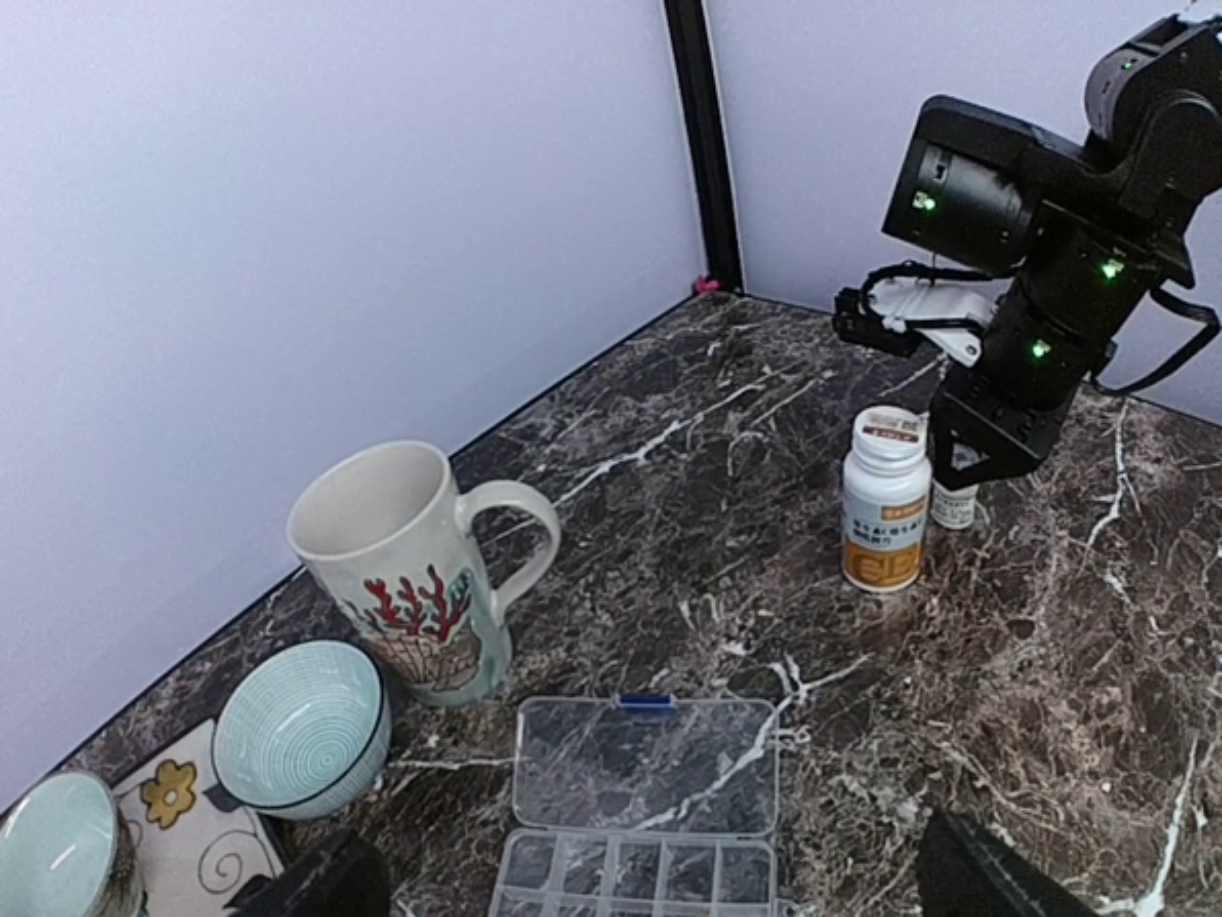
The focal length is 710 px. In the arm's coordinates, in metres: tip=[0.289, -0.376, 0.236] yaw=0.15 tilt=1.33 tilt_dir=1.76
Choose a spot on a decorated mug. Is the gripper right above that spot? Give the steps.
Decorated mug: at (400, 565)
Going straight down, the gripper lands: below the image
Error right in the image ≈ -0.135 m
Error up in the image ≈ 0.191 m
Image right, in the arm's axes = (cos(yaw), sin(yaw)) = (cos(0.15), sin(0.15)) = (0.989, 0.149)
Image up, in the arm's axes = (-sin(yaw), cos(yaw)) = (-0.149, 0.989)
Move = error right · image right + error up · image up = -0.135 · (0.989, 0.149) + 0.191 · (-0.149, 0.989) = (-0.162, 0.169) m
Target = tip + move = (0.289, -0.376) + (-0.162, 0.169) = (0.127, -0.207) m
Length of the move = √((-0.162)² + 0.169²) = 0.234 m
Lined up (within 0.02 m)? 0.234 ≥ 0.02, so no
